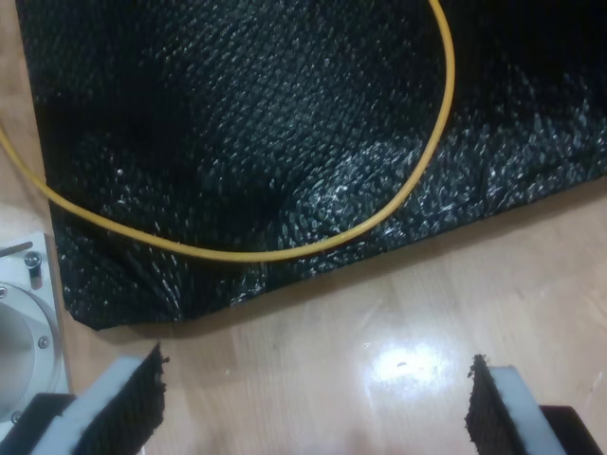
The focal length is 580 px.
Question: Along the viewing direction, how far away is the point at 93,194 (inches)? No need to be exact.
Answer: 16 in

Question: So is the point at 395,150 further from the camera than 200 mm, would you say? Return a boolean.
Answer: true

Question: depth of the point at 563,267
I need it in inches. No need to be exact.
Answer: 16 in

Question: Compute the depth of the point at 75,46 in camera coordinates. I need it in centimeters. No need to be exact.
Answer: 45 cm

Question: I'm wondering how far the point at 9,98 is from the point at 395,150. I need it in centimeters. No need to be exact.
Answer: 35 cm

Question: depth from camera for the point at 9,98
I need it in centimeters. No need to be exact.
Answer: 51 cm

